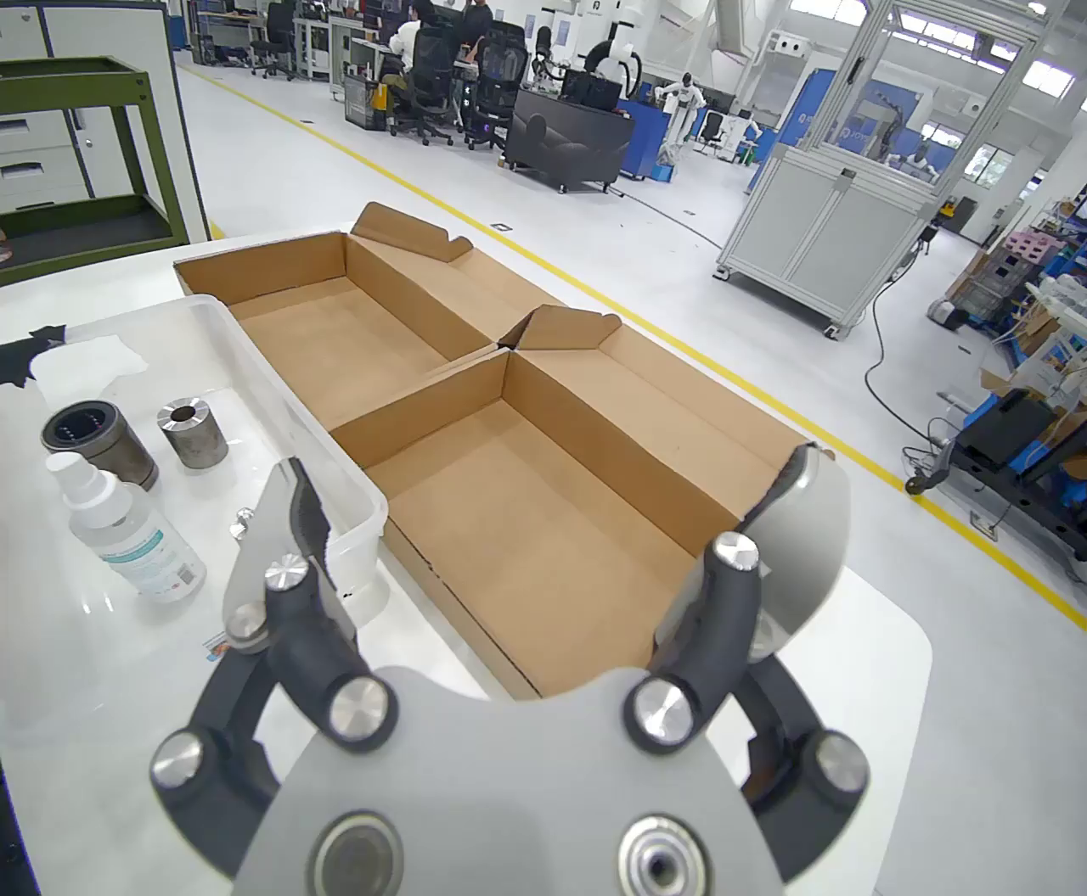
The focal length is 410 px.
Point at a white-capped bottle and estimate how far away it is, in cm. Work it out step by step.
Position in the image: (115, 518)
Endpoints: (96, 553), (147, 496)
Size in the image = sqrt((147 - 96)^2 + (553 - 496)^2) = 76 px
True size ≈ 4.0 cm
Depth = focal length * true size / size in the image = 410 * 4.0 / 76 = 21.6 cm
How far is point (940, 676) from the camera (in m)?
1.048
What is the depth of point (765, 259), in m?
2.677
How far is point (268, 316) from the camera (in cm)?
50.6
